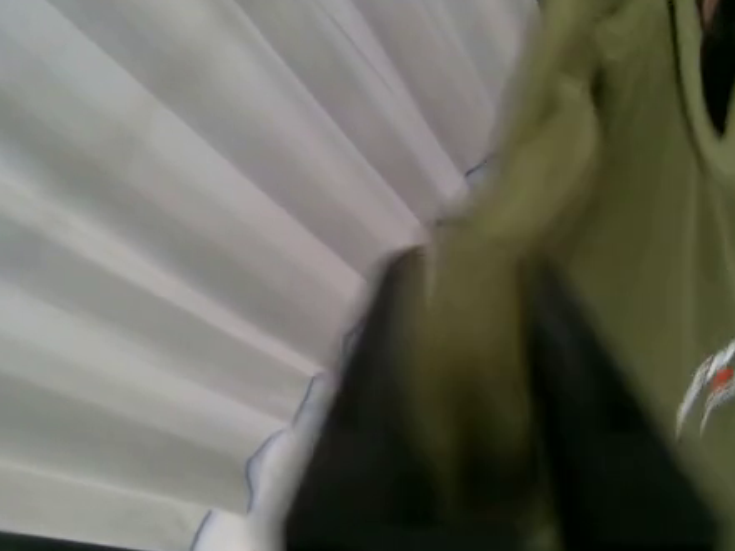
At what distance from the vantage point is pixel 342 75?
114.9 cm

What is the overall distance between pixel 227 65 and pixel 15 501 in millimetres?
915

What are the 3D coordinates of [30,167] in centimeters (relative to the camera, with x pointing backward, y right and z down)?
(-89.0, -52.4, -16.9)

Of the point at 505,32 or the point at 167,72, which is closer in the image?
the point at 167,72

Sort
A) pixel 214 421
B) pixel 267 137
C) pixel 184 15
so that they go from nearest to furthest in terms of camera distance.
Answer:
pixel 184 15 → pixel 267 137 → pixel 214 421

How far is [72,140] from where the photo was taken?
92.1 centimetres

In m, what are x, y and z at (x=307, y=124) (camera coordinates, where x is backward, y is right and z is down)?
(-1.150, -0.123, -0.317)

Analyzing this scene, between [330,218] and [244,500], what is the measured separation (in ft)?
2.441

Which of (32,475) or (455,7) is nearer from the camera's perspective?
(32,475)

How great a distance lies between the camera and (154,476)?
4.016 ft

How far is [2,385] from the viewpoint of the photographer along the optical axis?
1027 millimetres

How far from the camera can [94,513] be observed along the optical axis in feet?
3.933

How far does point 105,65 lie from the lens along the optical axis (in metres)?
0.898

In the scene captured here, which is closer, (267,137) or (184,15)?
(184,15)

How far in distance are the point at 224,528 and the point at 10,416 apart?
23.87 inches

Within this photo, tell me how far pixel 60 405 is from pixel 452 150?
107.5cm

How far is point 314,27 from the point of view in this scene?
42.20 inches

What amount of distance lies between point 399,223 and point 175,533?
95.7 centimetres

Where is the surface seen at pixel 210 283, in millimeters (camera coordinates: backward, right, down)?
(-1159, -323, 18)

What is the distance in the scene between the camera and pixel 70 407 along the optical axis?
1.121 m

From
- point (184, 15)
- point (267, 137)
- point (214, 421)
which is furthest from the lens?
point (214, 421)

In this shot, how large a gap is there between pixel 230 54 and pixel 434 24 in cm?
48.9

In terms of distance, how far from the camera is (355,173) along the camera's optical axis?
1.266 m
